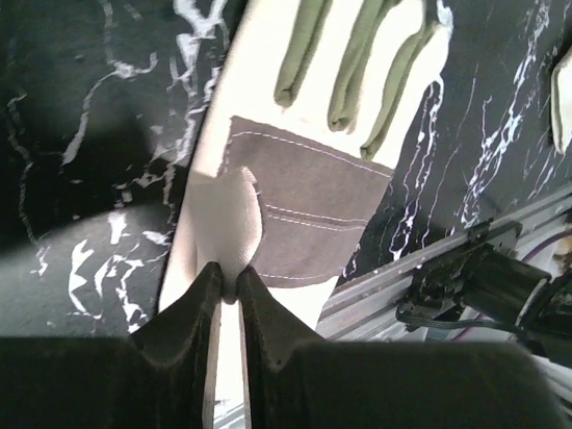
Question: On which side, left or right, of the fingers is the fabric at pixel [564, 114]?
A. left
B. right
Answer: B

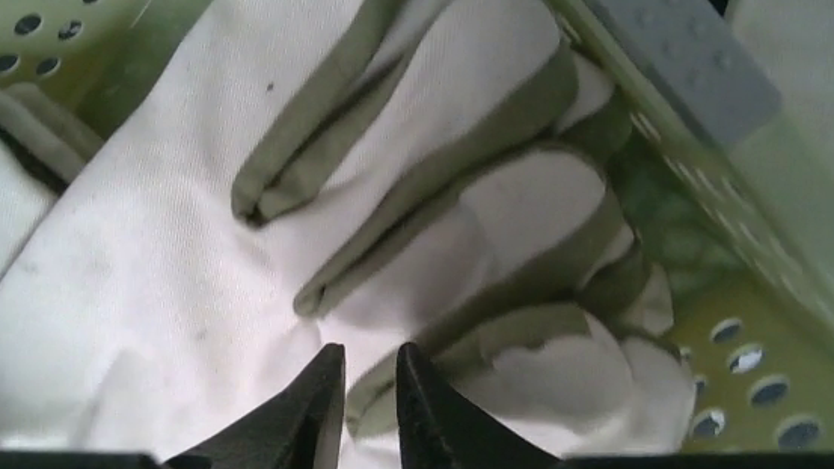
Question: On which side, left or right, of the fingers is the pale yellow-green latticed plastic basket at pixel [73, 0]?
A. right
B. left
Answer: B

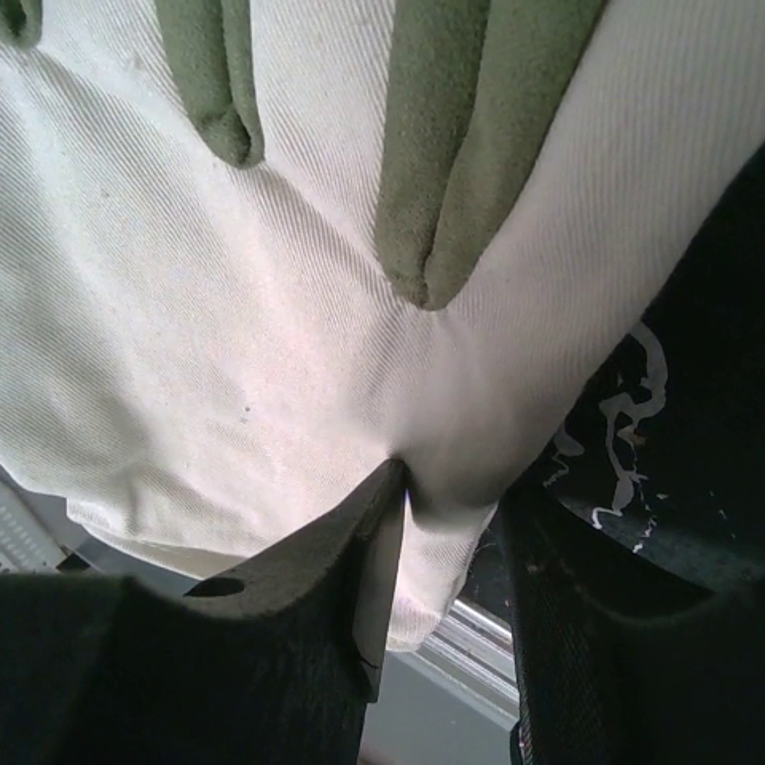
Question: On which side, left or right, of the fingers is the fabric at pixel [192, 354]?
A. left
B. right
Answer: A

